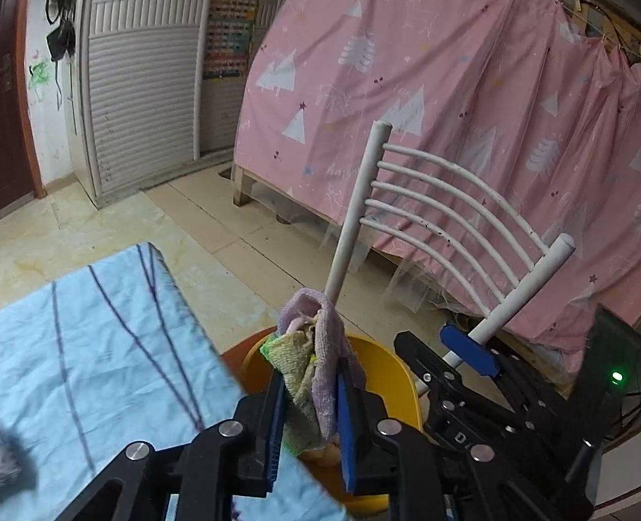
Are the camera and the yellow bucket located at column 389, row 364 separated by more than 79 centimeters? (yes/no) no
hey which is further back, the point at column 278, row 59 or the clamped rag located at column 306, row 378 point at column 278, row 59
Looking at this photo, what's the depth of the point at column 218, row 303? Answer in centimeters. 117.1
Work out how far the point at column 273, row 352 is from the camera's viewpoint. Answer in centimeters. 11.1
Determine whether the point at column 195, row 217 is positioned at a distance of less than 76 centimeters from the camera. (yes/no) no
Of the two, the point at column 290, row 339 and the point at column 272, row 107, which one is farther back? point at column 272, row 107
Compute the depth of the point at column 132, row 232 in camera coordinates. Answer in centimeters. 138.0
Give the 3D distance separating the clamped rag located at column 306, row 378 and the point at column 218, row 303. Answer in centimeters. 114.7
